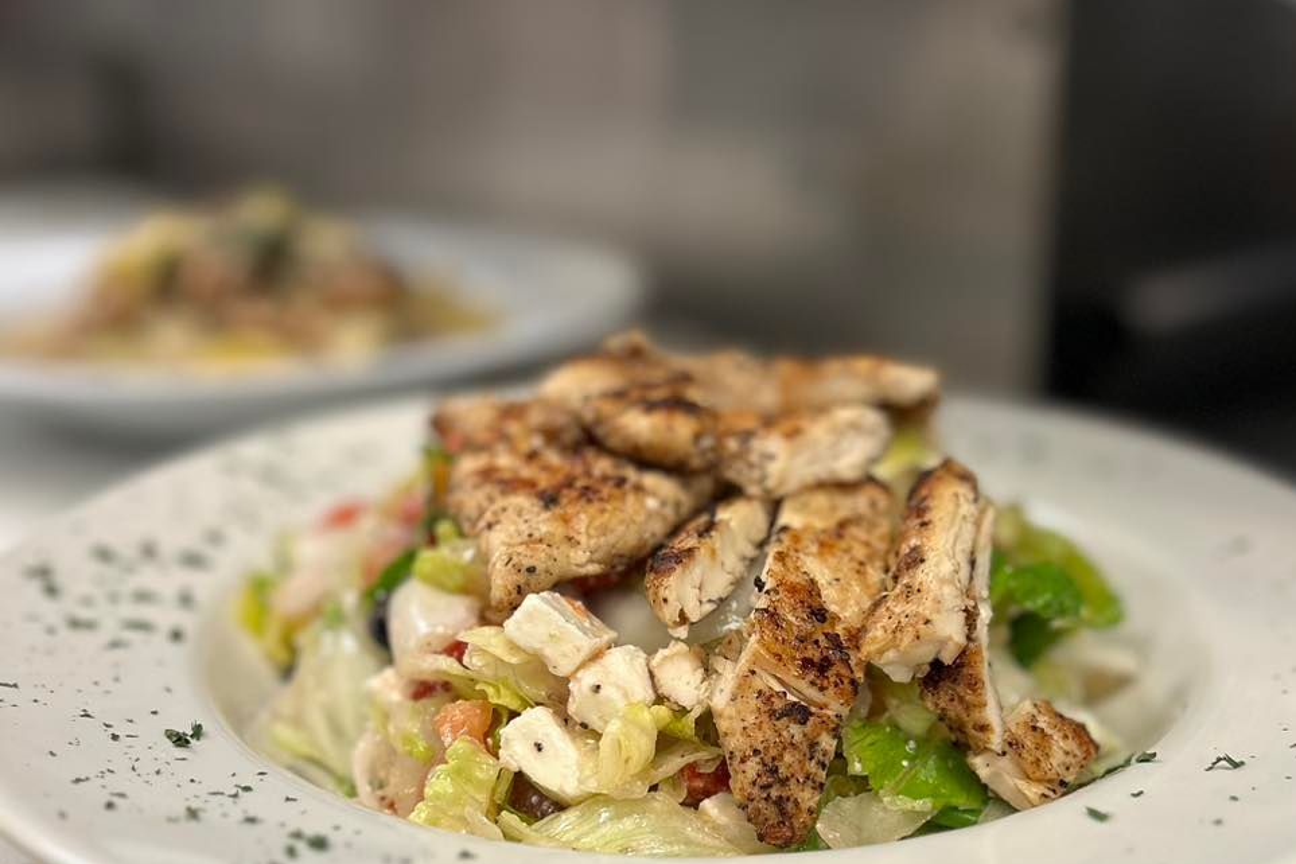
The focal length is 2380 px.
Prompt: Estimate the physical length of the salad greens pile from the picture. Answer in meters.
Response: 0.162m

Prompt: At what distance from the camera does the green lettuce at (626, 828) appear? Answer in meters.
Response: 0.439m

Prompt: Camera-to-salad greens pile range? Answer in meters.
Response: 0.440m

